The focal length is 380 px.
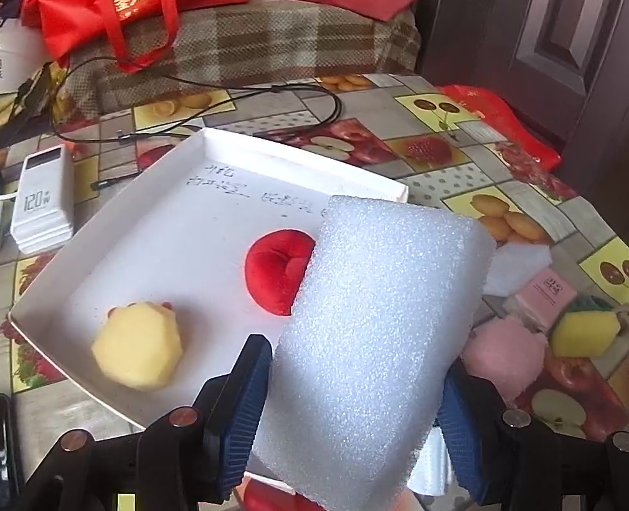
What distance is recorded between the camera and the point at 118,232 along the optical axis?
0.336 meters

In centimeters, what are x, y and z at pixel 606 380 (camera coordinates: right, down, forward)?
(27.4, 12.1, 27.2)

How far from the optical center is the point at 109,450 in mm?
69

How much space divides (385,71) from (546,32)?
0.395 m

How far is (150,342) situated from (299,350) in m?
0.179

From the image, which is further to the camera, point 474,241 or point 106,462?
point 474,241

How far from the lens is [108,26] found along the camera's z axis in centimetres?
48.0

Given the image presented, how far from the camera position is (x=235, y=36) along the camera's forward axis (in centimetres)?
62.5

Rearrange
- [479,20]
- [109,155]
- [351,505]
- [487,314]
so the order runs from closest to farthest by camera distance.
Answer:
1. [351,505]
2. [487,314]
3. [109,155]
4. [479,20]

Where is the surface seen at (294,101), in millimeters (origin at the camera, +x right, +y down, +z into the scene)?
(-36, -247, 581)

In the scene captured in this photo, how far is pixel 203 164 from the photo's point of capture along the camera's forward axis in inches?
17.08

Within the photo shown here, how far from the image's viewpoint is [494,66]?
80.7 cm

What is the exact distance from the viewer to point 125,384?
22.9cm

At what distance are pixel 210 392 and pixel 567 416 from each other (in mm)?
304

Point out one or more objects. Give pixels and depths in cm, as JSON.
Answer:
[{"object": "white foam block", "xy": [383, 346], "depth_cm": 9.3}, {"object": "white tray", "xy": [116, 240], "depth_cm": 33.7}, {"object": "red plush fruit", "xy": [274, 268], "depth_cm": 27.6}, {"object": "pink plush", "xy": [505, 352], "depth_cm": 25.1}, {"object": "yellow plush fruit", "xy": [137, 346], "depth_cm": 24.1}]

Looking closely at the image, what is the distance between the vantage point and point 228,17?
592 millimetres

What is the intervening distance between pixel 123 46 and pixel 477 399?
694mm

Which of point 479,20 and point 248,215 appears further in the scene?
point 479,20
